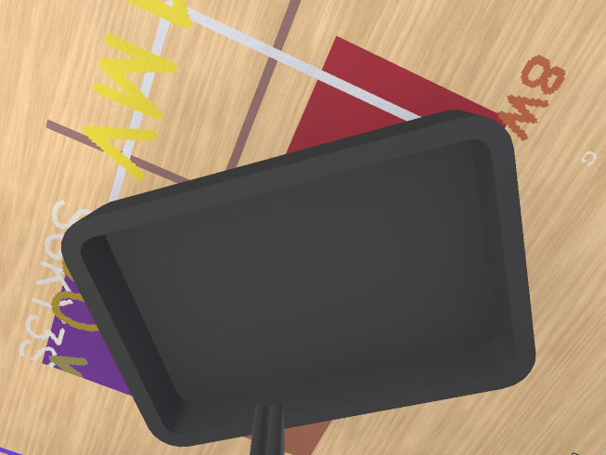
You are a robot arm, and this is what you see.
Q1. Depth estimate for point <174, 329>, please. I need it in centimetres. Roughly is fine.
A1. 19 centimetres

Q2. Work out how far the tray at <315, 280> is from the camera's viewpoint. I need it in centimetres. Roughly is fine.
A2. 18 centimetres

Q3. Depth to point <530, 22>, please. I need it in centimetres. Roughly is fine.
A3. 15 centimetres

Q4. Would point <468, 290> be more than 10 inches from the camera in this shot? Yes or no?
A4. no

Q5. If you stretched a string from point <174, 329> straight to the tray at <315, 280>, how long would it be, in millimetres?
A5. 67 millimetres

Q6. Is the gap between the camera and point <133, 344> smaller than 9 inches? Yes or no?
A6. yes

